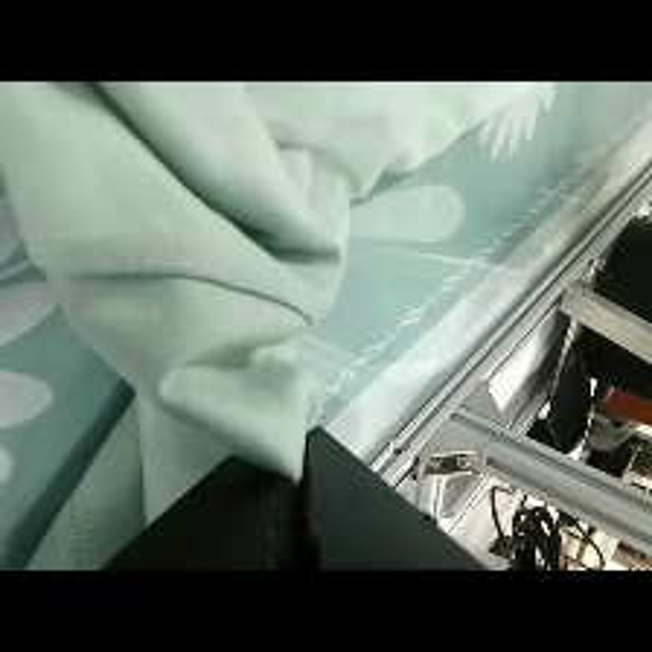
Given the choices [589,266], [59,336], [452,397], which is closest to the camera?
[59,336]

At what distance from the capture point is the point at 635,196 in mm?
596

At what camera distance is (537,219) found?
1.348 feet

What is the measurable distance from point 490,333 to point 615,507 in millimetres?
126

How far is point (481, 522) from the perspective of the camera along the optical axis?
1.962ft

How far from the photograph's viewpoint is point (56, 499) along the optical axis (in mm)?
180

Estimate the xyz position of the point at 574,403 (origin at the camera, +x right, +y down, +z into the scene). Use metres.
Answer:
(0.232, 0.057, 0.599)

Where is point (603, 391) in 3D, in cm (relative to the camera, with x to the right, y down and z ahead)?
(26.8, 4.9, 62.4)

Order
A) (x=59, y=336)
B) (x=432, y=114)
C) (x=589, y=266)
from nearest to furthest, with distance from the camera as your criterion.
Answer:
(x=59, y=336) → (x=432, y=114) → (x=589, y=266)

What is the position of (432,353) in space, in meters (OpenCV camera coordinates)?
(0.066, 0.008, 0.358)

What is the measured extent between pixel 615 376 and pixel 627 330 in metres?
0.121

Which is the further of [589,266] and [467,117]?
[589,266]

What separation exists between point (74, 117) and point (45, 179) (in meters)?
0.012

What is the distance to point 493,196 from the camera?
1.122 feet

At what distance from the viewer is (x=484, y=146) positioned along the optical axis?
310mm

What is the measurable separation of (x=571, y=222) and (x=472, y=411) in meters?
0.176

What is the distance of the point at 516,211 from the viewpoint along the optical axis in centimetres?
37.6

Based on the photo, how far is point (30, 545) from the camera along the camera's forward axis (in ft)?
0.589

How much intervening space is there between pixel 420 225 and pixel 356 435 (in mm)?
99

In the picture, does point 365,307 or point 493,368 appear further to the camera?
point 493,368

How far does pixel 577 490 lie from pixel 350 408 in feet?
0.434

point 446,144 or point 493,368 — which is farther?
point 493,368

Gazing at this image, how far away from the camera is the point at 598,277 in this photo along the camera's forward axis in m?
0.561
